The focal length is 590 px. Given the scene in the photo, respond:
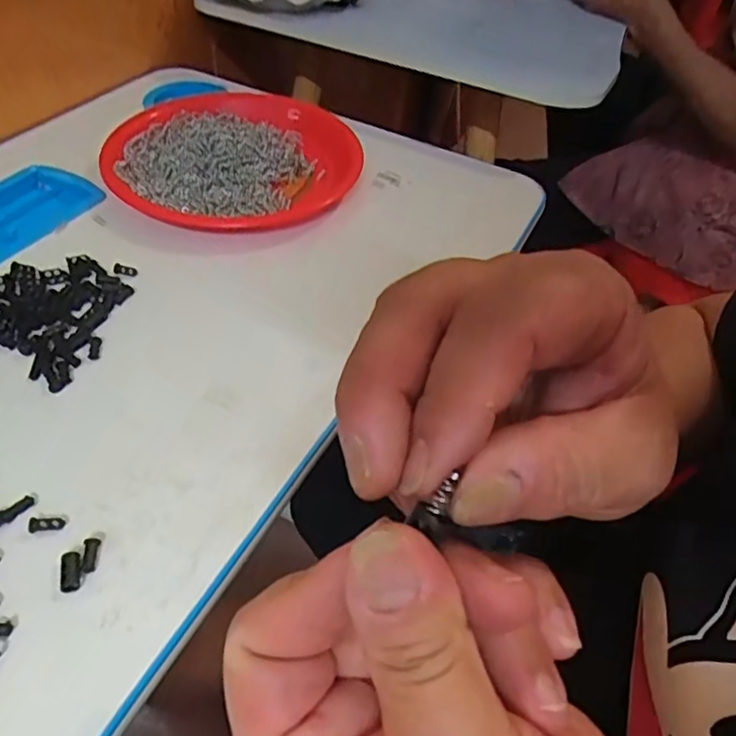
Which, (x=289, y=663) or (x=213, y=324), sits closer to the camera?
(x=289, y=663)

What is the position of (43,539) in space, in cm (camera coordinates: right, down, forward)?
(-16.9, 8.9, 30.9)

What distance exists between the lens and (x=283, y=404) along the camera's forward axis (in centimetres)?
36.8

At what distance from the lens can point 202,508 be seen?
326mm

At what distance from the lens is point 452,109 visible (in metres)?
0.66

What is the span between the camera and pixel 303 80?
2.499ft

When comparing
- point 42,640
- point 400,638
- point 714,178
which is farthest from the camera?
point 714,178

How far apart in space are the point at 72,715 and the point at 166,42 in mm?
723

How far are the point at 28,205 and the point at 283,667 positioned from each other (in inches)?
21.07

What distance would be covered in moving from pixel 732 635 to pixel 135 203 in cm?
48.4

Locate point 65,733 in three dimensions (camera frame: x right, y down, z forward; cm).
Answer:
(-13.0, 15.7, 25.4)

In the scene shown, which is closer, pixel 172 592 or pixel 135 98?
pixel 172 592

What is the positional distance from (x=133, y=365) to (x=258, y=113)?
35.6 centimetres

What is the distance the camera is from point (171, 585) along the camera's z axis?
29.9 centimetres

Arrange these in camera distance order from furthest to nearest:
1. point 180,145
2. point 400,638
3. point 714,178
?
point 714,178 → point 180,145 → point 400,638

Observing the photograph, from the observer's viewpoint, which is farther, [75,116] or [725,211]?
[725,211]

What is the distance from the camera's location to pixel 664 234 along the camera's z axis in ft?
2.84

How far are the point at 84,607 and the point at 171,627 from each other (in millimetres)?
44

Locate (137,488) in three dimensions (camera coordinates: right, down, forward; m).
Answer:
(-0.130, 0.068, 0.333)

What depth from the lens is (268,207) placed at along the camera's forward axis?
0.52 meters

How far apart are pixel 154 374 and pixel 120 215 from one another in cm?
18.2

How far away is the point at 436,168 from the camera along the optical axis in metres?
0.60

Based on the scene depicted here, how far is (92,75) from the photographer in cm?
64.6
